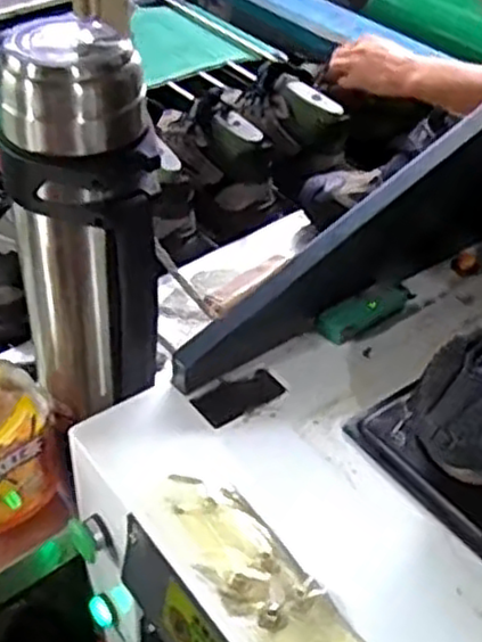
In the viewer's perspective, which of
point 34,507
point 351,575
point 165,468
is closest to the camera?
point 351,575

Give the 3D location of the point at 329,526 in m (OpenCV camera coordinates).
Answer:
(0.063, 0.148, 0.582)

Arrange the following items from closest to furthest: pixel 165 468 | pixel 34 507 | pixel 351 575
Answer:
pixel 351 575 < pixel 165 468 < pixel 34 507

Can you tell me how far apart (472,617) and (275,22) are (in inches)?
75.10

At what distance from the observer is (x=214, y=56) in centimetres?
177.0

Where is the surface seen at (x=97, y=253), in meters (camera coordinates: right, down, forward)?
(-0.112, -0.052, 0.626)

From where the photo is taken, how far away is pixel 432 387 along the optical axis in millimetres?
575

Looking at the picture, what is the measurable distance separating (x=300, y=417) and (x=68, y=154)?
10.72 inches

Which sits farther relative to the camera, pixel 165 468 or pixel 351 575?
pixel 165 468

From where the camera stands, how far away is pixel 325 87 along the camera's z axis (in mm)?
1257

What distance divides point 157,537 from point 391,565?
6.43 inches

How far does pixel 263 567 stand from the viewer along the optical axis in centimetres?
54.8

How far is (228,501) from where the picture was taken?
598 millimetres

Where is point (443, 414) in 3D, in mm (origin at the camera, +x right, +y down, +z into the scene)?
(138, 65, 563)

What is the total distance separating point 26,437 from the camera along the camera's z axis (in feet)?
2.196

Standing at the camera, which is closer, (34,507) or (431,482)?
(431,482)

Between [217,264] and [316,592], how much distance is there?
0.614 metres

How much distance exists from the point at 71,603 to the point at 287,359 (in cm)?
69.3

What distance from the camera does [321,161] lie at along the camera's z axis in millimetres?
1237

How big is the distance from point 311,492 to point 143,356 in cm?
18.1

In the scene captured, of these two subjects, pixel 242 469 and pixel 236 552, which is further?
pixel 242 469

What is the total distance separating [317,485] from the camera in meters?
0.607

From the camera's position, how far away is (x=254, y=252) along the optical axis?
44.84 inches
